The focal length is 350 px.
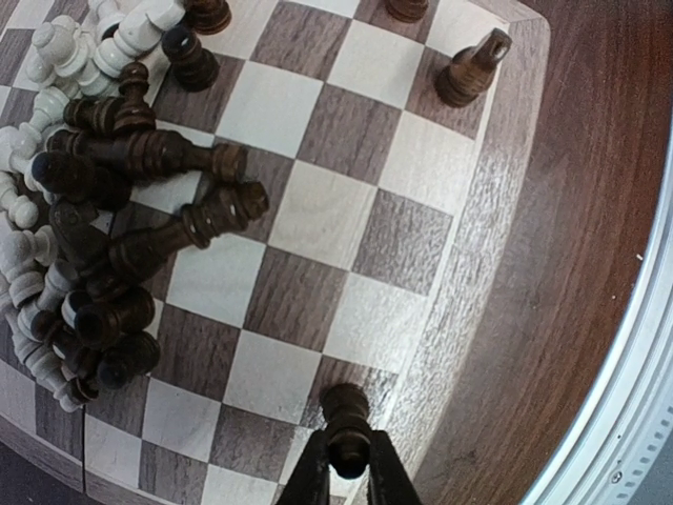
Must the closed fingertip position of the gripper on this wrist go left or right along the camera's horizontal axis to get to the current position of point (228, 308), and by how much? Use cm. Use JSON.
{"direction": "left", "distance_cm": 4.2}

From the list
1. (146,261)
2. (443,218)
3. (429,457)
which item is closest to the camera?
(146,261)

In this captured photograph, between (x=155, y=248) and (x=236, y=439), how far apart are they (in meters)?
0.077

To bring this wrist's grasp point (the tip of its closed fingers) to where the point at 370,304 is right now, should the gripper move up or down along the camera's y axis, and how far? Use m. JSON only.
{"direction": "up", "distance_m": 0.038}

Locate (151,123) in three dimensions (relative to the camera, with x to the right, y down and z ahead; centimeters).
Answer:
(-6.4, -4.6, 9.9)

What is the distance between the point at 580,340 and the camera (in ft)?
0.530

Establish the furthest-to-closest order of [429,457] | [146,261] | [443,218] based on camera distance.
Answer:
[429,457] → [443,218] → [146,261]

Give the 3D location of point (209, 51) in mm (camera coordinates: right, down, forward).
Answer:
(-48, -75, 103)

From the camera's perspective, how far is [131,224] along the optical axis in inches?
4.36

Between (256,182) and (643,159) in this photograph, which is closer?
(256,182)

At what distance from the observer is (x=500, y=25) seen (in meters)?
0.120

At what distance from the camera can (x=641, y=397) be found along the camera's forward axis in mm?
171

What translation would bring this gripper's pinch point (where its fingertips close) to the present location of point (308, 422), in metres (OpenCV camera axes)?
(-0.015, 0.007, 0.031)

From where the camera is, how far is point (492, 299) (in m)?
0.153

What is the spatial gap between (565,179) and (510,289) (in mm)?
65

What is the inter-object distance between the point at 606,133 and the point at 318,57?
0.164m

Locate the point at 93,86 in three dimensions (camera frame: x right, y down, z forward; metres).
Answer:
(-0.093, -0.064, 0.096)

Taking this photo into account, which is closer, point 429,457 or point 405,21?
point 405,21

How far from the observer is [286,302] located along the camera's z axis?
0.392ft

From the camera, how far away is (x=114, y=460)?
116 millimetres

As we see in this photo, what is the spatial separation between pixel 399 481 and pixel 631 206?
0.653 feet

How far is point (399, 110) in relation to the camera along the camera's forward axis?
119mm

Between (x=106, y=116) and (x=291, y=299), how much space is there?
91mm

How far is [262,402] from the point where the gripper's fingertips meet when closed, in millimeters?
43

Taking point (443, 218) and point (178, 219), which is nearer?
point (178, 219)

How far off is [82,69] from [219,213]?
75mm

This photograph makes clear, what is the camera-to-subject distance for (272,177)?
0.380ft
